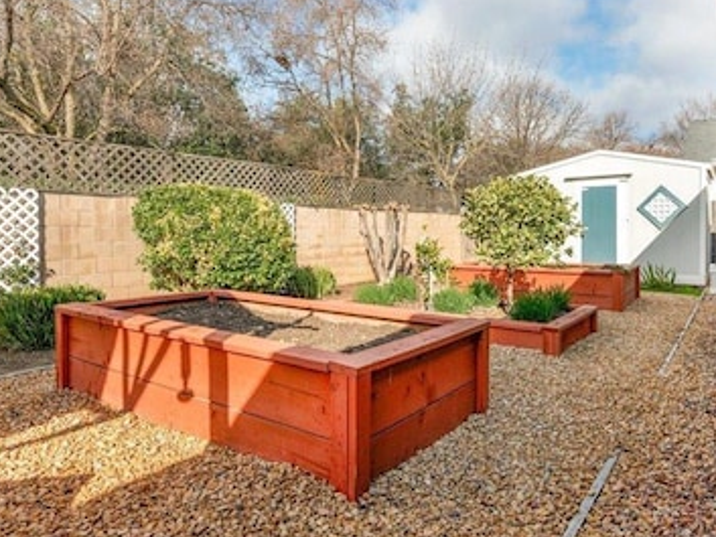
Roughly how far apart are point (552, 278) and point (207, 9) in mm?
8279

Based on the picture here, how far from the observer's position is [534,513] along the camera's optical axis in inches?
106

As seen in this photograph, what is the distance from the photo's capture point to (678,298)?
986cm

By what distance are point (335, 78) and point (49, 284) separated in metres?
11.8

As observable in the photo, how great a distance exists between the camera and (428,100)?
58.9ft

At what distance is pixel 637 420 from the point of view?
12.7 ft

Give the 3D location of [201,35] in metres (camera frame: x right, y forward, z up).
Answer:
(-3.06, 11.24, 4.64)

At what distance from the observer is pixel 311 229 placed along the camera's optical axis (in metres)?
10.5

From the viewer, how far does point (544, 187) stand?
7.59 meters

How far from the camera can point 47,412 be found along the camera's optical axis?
4112 mm

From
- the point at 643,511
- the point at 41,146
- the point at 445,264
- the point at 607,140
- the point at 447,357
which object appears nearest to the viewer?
the point at 643,511

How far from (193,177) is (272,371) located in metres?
6.57

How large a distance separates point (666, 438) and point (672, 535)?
48.0 inches

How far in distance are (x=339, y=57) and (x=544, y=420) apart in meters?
14.7

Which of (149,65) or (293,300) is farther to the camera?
(149,65)

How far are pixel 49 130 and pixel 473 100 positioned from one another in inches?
495

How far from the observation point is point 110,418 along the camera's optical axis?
13.1ft

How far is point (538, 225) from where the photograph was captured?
7.42m

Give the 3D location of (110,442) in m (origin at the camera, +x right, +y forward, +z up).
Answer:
(-1.48, 3.58, -1.05)

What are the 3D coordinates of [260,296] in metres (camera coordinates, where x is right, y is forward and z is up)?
(-1.00, 6.03, -0.28)

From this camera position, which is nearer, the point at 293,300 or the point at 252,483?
the point at 252,483

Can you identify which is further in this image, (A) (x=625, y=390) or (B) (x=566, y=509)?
(A) (x=625, y=390)

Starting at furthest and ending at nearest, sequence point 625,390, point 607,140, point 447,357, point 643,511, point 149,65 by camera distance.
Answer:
point 607,140 > point 149,65 > point 625,390 > point 447,357 > point 643,511
